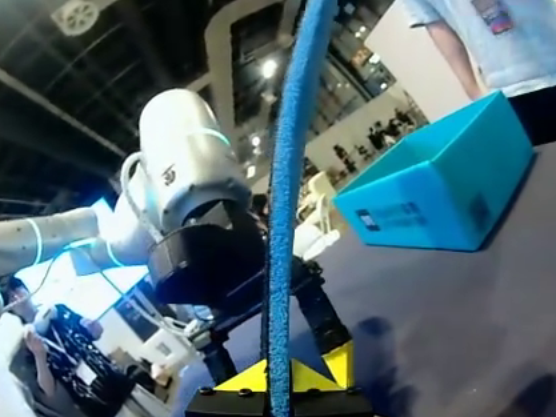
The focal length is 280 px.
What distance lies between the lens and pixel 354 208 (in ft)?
1.91

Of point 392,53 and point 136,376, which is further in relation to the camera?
point 392,53

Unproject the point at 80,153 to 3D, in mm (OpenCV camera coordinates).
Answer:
(-4342, -1426, 5071)

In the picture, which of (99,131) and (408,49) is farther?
(99,131)

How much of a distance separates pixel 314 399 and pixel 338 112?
8.23 m

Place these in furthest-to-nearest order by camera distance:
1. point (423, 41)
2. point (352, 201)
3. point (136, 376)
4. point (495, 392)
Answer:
1. point (423, 41)
2. point (136, 376)
3. point (352, 201)
4. point (495, 392)

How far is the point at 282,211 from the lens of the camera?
0.08 meters

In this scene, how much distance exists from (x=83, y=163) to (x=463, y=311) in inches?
274.81

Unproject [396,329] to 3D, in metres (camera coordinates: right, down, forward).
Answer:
(0.151, 0.148, 0.307)

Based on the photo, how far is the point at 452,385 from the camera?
0.17 meters

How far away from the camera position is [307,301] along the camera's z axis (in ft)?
0.66

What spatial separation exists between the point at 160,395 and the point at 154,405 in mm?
2288

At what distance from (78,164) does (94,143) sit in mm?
616

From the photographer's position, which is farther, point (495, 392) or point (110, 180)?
point (110, 180)

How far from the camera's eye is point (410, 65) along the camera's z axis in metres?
4.92

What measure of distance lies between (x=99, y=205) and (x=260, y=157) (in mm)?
6604

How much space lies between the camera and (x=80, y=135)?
4745 mm

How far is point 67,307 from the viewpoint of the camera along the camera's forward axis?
1288mm

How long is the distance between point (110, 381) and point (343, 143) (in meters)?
7.34

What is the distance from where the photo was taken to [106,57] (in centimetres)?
400.2

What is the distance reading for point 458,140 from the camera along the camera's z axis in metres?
0.32

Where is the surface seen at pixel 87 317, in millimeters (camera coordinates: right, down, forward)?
(-1196, 618, 1350)

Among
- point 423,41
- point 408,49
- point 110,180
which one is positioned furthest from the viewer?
point 110,180
